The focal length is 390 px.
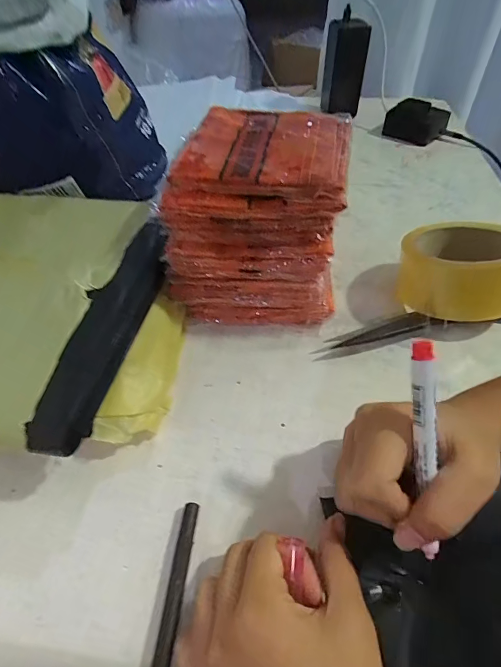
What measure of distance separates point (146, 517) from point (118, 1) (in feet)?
4.563

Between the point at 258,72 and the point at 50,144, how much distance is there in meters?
1.299

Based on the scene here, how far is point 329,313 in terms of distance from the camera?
13.09 inches

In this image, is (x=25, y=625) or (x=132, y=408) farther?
(x=132, y=408)

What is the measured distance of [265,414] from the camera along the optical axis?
11.36 inches

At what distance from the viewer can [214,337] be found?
1.107 feet

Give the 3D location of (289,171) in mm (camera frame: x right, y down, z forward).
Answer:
(27, -112, 269)

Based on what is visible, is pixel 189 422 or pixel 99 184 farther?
pixel 99 184

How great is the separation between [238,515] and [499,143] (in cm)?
92.5

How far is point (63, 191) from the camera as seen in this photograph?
1.312 ft

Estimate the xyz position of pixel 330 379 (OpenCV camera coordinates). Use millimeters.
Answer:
(63, 36, 308)

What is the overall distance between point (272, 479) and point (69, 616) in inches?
5.15

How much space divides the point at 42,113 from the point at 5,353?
8.77 inches

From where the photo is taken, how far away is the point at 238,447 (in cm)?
27.0

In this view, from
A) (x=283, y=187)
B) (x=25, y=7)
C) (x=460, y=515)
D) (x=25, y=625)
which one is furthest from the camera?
(x=25, y=7)

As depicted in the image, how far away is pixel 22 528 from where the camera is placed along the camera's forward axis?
236mm

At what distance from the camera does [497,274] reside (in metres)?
0.290

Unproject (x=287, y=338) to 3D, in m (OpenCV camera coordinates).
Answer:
(0.032, 0.004, 0.338)

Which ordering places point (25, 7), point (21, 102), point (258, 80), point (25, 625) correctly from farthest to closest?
1. point (258, 80)
2. point (21, 102)
3. point (25, 7)
4. point (25, 625)

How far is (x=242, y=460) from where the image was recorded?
26.5 cm

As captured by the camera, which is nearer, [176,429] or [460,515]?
[460,515]

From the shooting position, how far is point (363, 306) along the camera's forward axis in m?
0.362

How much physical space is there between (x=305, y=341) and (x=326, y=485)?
0.410ft
